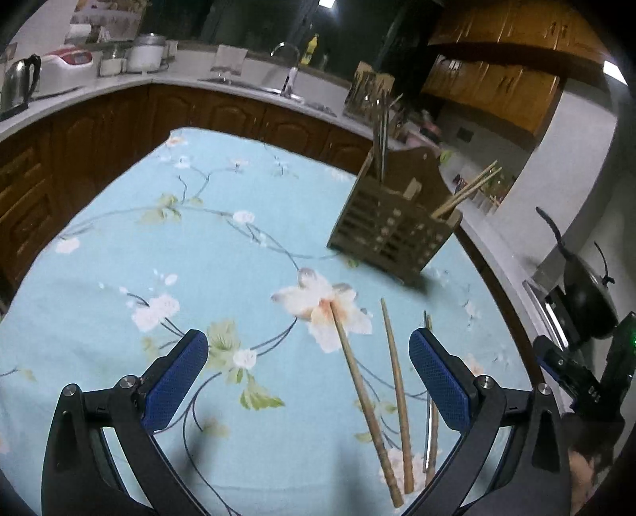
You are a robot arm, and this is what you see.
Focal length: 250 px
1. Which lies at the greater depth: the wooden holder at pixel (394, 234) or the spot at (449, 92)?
The spot at (449, 92).
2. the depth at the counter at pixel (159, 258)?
22.2cm.
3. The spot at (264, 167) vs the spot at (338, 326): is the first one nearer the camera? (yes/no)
No.
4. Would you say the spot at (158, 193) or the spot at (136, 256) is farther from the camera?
The spot at (158, 193).
